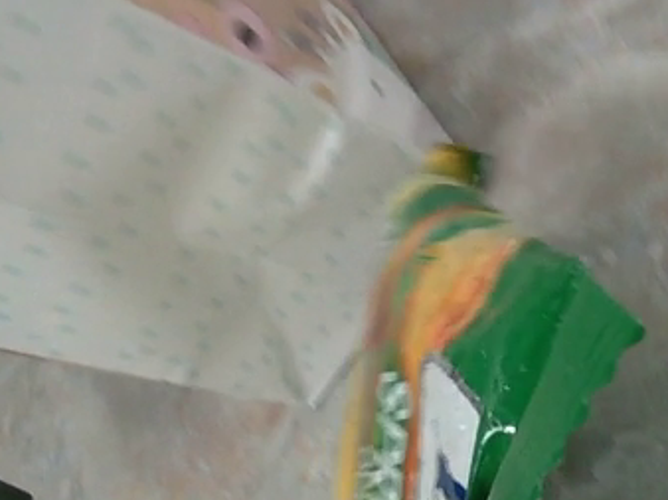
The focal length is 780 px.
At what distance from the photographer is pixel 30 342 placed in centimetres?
24.0

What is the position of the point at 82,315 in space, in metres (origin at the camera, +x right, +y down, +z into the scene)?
(-0.072, 0.019, 0.237)

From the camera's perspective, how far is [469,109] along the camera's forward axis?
28.2cm

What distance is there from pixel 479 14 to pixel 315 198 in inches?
4.48

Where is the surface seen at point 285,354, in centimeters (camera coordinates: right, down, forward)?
(-1.6, 3.7, 27.8)

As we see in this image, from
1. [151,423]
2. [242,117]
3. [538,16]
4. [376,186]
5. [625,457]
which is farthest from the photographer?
[151,423]

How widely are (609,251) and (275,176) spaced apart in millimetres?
99

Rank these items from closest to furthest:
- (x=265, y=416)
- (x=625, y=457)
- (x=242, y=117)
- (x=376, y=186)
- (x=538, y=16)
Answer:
(x=625, y=457) → (x=242, y=117) → (x=376, y=186) → (x=538, y=16) → (x=265, y=416)

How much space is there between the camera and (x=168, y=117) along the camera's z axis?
206 mm

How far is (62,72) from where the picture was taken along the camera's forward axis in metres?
0.191

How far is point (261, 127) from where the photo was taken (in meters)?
0.217

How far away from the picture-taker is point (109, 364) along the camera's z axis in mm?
253

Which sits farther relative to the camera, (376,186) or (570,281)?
(376,186)

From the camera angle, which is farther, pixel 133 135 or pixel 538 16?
pixel 538 16

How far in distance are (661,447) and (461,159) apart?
0.116 m

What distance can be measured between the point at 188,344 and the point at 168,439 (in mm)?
139

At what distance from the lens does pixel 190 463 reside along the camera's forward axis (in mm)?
358

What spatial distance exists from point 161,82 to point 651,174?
0.441 feet

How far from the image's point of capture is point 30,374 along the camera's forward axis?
548mm

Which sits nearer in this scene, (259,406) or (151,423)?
(259,406)

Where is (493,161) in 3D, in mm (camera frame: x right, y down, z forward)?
(55, -31, 264)

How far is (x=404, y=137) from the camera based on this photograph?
0.782 feet
